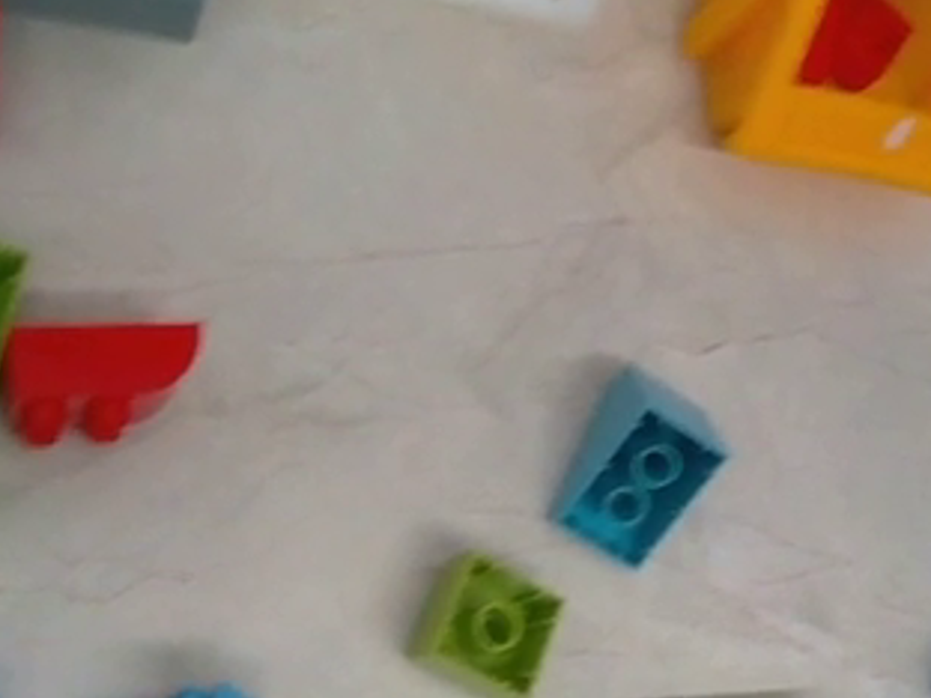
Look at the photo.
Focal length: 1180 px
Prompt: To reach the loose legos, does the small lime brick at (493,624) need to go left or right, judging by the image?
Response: right

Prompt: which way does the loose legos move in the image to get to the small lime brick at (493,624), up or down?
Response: down

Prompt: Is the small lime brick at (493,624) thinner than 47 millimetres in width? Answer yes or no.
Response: yes

